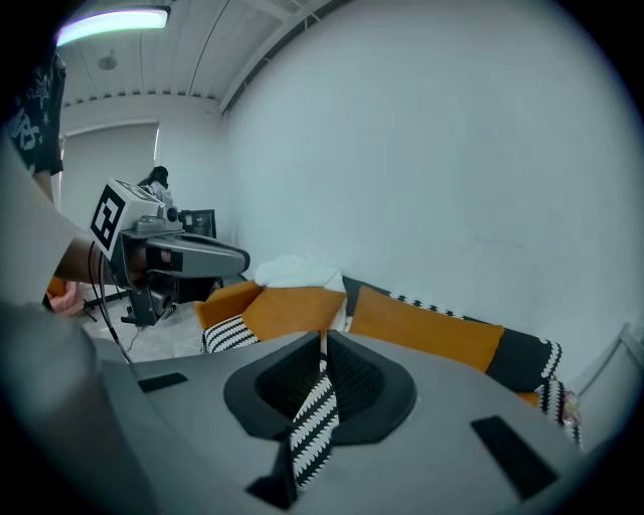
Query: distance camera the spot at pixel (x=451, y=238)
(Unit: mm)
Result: That's 449 millimeters.
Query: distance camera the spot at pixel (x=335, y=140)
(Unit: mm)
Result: That's 673 millimeters.
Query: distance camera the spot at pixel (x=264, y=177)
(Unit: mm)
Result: That's 1176 millimeters.
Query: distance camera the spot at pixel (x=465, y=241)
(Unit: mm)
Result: That's 417 millimeters.
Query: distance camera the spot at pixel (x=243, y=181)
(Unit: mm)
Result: That's 1493 millimeters.
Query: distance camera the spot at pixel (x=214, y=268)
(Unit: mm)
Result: That's 126 millimeters.
